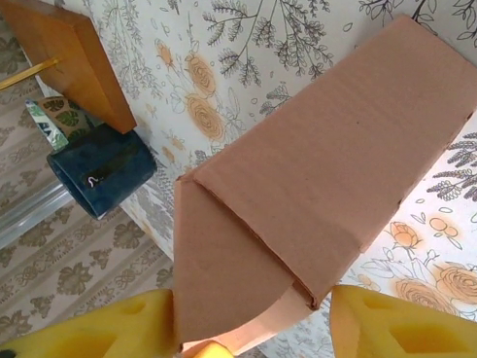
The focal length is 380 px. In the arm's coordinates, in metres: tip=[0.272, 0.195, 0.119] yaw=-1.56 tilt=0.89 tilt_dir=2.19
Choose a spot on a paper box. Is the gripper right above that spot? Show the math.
Paper box: pixel (278, 214)
Spot straight below the gripper: (456, 94)
Error right in the image ≈ -0.007 m
Error up in the image ≈ 0.017 m (measured parallel to the ground, though from here the point appears below the landing spot)
Image right, in the arm's axes = (cos(yaw), sin(yaw)) = (cos(-1.56), sin(-1.56)) = (0.011, -1.000)
Image up, in the arm's axes = (-sin(yaw), cos(yaw)) = (1.000, 0.011)
Move = error right × image right + error up × image up = -0.007 × (0.011, -1.000) + 0.017 × (1.000, 0.011) = (0.017, 0.007) m
New position = tip + move = (0.272, 0.195) + (0.017, 0.007) = (0.289, 0.202) m
Length of the move = √(0.017² + 0.007²) = 0.018 m
Lined up (within 0.02 m)? 0.018 < 0.02, so yes
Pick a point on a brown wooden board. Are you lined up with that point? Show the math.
Brown wooden board: pixel (49, 30)
Spot straight below the gripper: (456, 94)
Error right in the image ≈ -0.350 m
Error up in the image ≈ -0.109 m (measured parallel to the ground, though from here the point appears above the landing spot)
Image right, in the arm's axes = (cos(yaw), sin(yaw)) = (cos(-1.56), sin(-1.56)) = (0.011, -1.000)
Image up, in the arm's axes = (-sin(yaw), cos(yaw)) = (1.000, 0.011)
Move = error right × image right + error up × image up = -0.350 × (0.011, -1.000) + (-0.109) × (1.000, 0.011) = (-0.113, 0.349) m
New position = tip + move = (0.272, 0.195) + (-0.113, 0.349) = (0.159, 0.544) m
Length of the move = √((-0.113)² + 0.349²) = 0.367 m
Lined up (within 0.02 m)? 0.367 ≥ 0.02, so no
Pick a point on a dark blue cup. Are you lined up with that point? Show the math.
Dark blue cup: pixel (107, 163)
Spot straight below the gripper: (456, 94)
Error right in the image ≈ -0.253 m
Error up in the image ≈ -0.208 m
Image right, in the arm's axes = (cos(yaw), sin(yaw)) = (cos(-1.56), sin(-1.56)) = (0.011, -1.000)
Image up, in the arm's axes = (-sin(yaw), cos(yaw)) = (1.000, 0.011)
Move = error right × image right + error up × image up = -0.253 × (0.011, -1.000) + (-0.208) × (1.000, 0.011) = (-0.211, 0.251) m
New position = tip + move = (0.272, 0.195) + (-0.211, 0.251) = (0.061, 0.446) m
Length of the move = √((-0.211)² + 0.251²) = 0.328 m
Lined up (within 0.02 m)? 0.328 ≥ 0.02, so no
